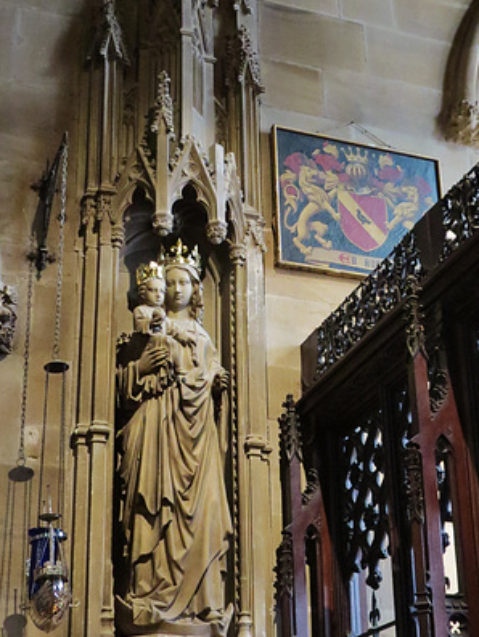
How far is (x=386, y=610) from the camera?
9687mm

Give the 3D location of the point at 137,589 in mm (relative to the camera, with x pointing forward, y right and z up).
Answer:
(8256, -675, -1797)

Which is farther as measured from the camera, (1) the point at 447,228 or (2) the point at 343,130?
(2) the point at 343,130

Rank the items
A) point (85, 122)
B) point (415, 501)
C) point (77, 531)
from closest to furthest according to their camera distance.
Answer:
point (415, 501)
point (77, 531)
point (85, 122)

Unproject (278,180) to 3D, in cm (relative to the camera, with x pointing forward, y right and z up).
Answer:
(1044, 33, 116)

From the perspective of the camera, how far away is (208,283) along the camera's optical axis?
9.88 m

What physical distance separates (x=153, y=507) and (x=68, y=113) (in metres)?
3.48

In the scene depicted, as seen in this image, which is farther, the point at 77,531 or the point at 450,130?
the point at 450,130

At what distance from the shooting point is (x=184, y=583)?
325 inches

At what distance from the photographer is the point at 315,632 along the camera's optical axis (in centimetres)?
874

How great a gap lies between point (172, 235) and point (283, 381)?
4.73ft

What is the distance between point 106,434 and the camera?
877 centimetres

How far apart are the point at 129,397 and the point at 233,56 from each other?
10.9 ft

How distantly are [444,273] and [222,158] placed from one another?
2.85 m

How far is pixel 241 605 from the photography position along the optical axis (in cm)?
874

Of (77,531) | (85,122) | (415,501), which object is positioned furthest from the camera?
(85,122)

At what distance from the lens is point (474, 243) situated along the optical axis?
7104mm

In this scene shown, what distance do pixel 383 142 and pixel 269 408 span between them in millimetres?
2917

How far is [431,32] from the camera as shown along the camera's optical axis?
11.8 metres

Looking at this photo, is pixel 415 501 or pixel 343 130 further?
pixel 343 130

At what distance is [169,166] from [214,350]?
1.50 m

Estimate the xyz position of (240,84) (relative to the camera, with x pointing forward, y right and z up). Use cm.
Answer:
(1044, 1, 196)

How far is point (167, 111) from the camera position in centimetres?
968
